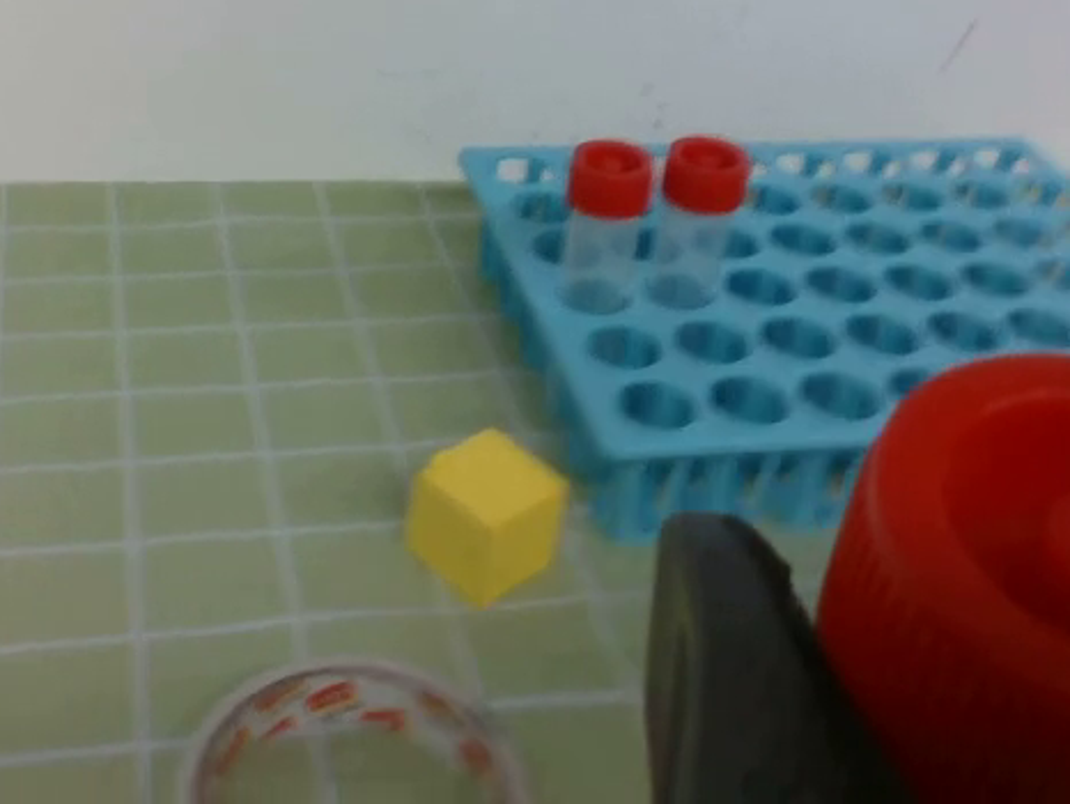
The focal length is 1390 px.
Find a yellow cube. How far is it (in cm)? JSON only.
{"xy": [487, 506], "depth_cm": 44.1}
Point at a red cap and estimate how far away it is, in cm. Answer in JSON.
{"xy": [609, 182], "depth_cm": 48.7}
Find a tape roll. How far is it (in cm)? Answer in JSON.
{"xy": [334, 694], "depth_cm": 40.3}
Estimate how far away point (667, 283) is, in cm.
52.2
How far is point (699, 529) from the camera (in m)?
0.11
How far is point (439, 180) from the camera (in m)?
0.70
